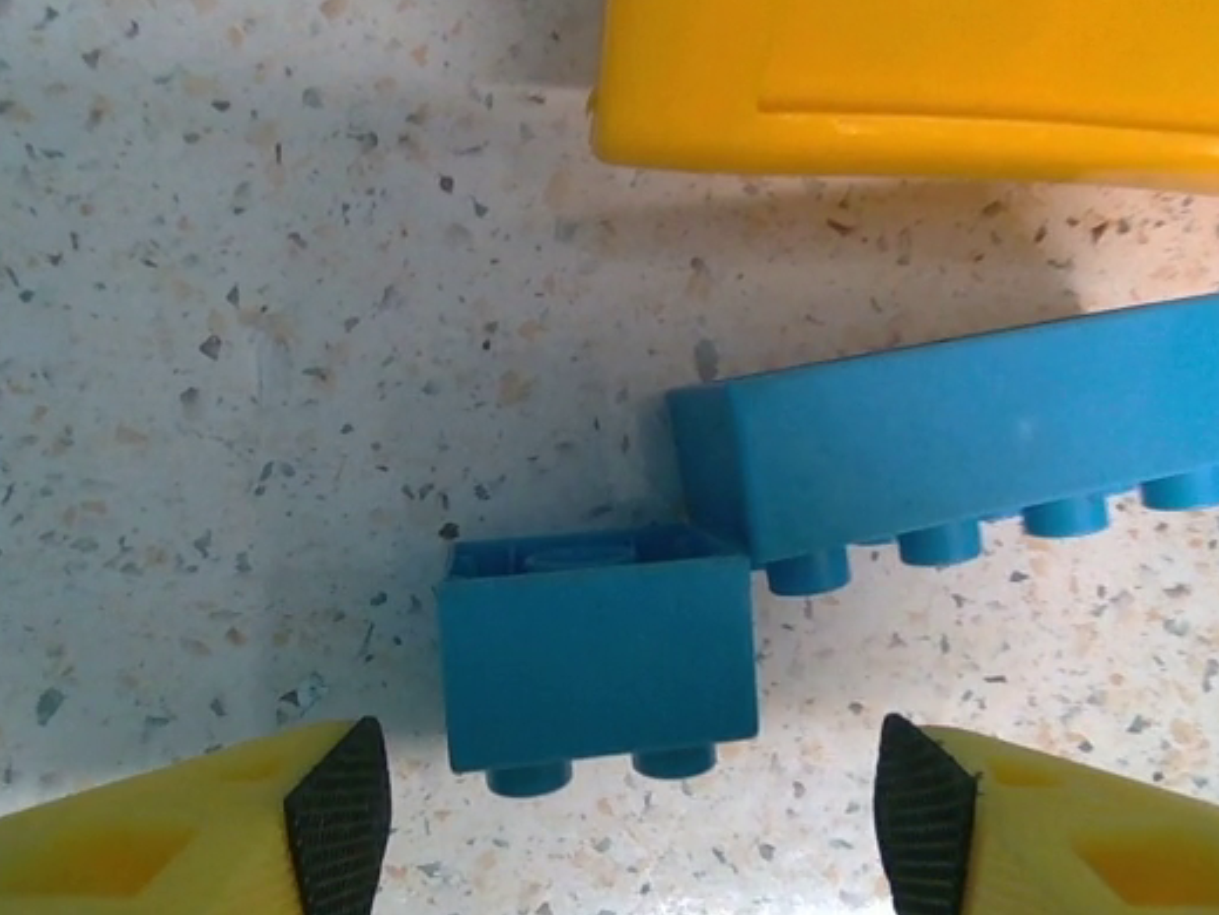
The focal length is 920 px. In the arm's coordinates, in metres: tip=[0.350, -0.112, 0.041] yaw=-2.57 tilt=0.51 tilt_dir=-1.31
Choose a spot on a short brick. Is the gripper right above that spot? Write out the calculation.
Short brick: pixel (598, 660)
Going straight down, the gripper lands at: (633, 770)
Error right in the image ≈ -0.004 m
Error up in the image ≈ 0.011 m
Image right, in the arm's axes = (cos(yaw), sin(yaw)) = (cos(-2.57), sin(-2.57)) = (-0.841, -0.541)
Image up, in the arm's axes = (-sin(yaw), cos(yaw)) = (0.541, -0.841)
Move = error right * image right + error up * image up = -0.004 * (-0.841, -0.541) + 0.011 * (0.541, -0.841) = (0.009, -0.007) m
Target = tip + move = (0.350, -0.112) + (0.009, -0.007) = (0.359, -0.119) m
Length of the move = sqrt(0.009^2 + (-0.007)^2) = 0.011 m
Lined up (within 0.02 m)? 0.011 < 0.02, so yes
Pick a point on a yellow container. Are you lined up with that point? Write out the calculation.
Yellow container: pixel (997, 38)
Going straight down, the gripper lands at: (633, 770)
Error right in the image ≈ 0.034 m
Error up in the image ≈ 0.072 m
Image right, in the arm's axes = (cos(yaw), sin(yaw)) = (cos(-2.57), sin(-2.57)) = (-0.841, -0.541)
Image up, in the arm's axes = (-sin(yaw), cos(yaw)) = (0.541, -0.841)
Move = error right * image right + error up * image up = 0.034 * (-0.841, -0.541) + 0.072 * (0.541, -0.841) = (0.010, -0.079) m
Target = tip + move = (0.350, -0.112) + (0.010, -0.079) = (0.360, -0.191) m
Length of the move = sqrt(0.010^2 + (-0.079)^2) = 0.080 m
Lined up (within 0.02 m)? 0.080 >= 0.02, so no
